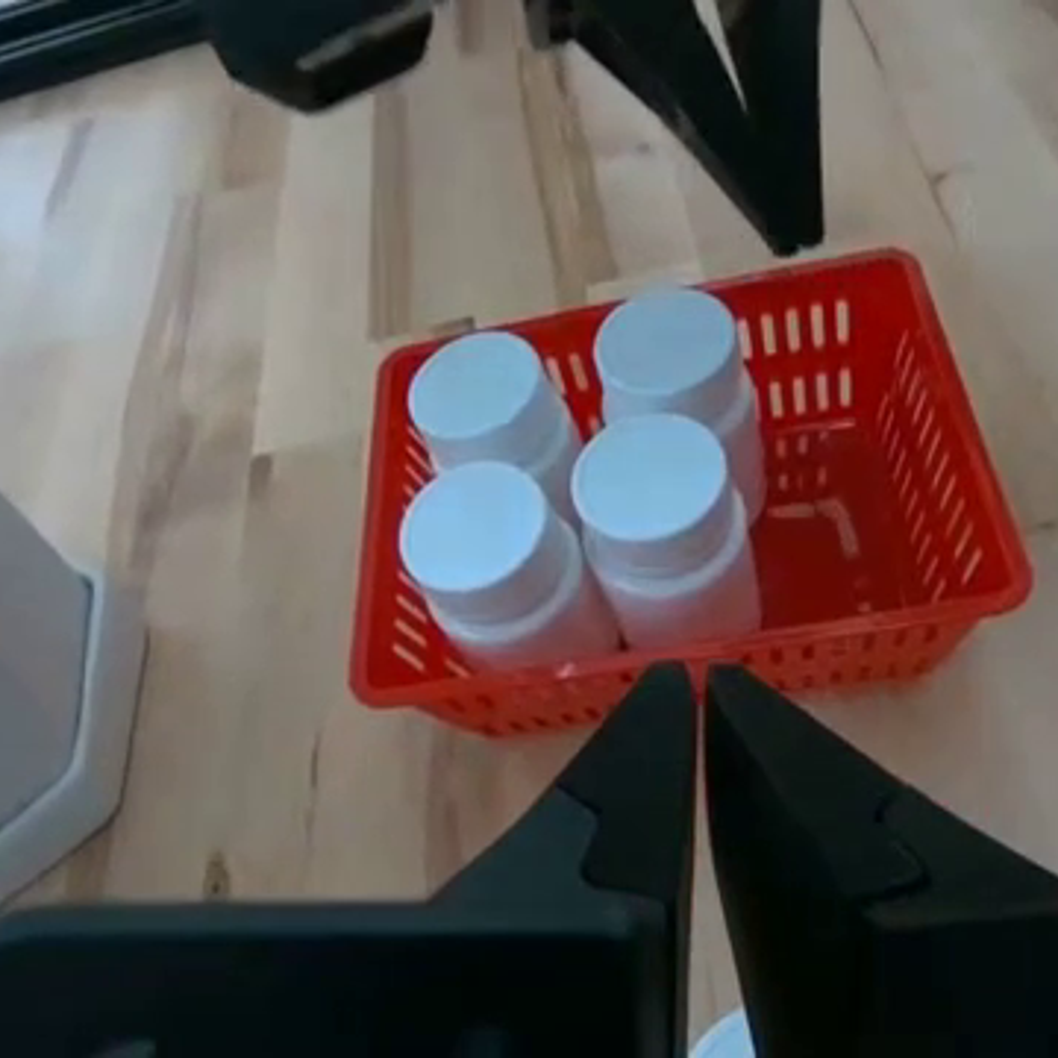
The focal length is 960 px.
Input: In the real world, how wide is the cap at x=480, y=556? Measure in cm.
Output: 3.7
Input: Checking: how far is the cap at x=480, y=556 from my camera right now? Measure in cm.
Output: 23.0
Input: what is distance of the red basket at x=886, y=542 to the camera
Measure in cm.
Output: 28.8
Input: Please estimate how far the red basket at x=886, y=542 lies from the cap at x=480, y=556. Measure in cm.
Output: 12.8
